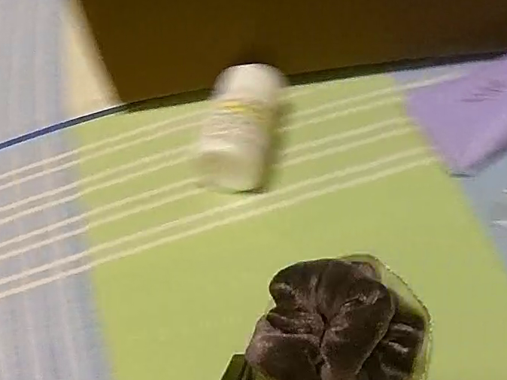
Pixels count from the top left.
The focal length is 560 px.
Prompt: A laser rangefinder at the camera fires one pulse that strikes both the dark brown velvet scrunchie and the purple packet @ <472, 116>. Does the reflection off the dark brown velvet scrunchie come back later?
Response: no

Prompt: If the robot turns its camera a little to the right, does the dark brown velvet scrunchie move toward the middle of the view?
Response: yes

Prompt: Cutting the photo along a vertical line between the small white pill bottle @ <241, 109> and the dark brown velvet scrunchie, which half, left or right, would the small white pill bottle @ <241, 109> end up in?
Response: left

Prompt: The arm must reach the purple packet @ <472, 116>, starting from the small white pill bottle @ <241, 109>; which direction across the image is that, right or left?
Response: right

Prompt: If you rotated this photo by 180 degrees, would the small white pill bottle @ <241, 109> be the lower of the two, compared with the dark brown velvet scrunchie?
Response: yes

